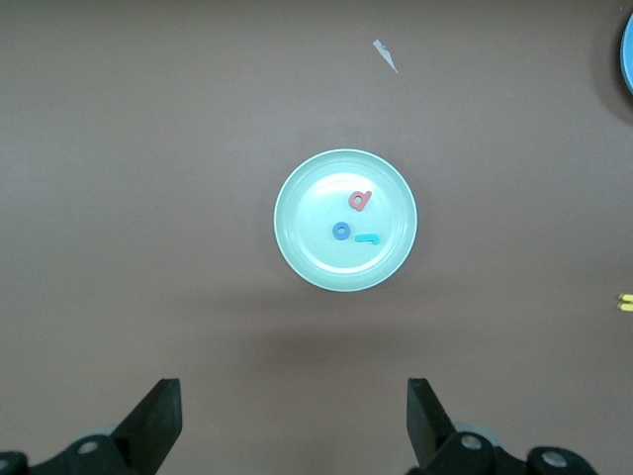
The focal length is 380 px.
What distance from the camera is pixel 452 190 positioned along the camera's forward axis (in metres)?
0.549

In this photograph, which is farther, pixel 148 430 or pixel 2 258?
pixel 2 258

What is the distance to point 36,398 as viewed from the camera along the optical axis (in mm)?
591

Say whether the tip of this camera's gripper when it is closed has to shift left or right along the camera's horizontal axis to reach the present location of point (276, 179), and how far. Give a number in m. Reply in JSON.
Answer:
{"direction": "left", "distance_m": 0.052}

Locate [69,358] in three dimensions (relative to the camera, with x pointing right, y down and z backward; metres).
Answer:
(-0.384, 0.180, -0.584)

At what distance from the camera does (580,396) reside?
57.3cm

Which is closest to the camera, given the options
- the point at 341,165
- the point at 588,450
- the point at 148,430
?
the point at 148,430

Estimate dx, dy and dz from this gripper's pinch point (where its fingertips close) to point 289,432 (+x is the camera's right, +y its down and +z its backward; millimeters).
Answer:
(-36, 232, -423)

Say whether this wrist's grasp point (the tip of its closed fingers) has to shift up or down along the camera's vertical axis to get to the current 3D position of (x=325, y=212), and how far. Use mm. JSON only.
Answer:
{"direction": "up", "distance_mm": 105}

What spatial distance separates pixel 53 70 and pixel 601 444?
3.220ft

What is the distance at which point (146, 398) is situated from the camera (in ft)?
0.430

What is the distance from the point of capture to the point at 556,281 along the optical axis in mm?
558

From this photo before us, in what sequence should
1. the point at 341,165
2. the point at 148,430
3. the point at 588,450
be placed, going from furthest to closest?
1. the point at 588,450
2. the point at 341,165
3. the point at 148,430

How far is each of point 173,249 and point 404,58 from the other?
0.429 meters

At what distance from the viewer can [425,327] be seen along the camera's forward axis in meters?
0.568

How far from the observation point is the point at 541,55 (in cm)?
52.8

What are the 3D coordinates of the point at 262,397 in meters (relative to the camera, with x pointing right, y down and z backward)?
(-0.087, 0.237, -0.583)

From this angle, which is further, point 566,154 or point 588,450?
point 588,450

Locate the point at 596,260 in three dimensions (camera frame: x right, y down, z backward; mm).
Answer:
(404, 27, -554)

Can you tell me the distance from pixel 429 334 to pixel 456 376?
0.252ft

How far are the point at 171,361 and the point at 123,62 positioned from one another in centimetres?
44.2

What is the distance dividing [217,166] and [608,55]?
56.8 cm

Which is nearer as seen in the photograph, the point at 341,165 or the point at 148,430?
the point at 148,430

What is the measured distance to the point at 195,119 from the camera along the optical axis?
54.6 centimetres

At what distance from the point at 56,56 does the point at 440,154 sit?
0.564m

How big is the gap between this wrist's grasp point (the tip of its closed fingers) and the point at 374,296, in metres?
0.411

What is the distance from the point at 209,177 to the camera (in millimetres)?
554
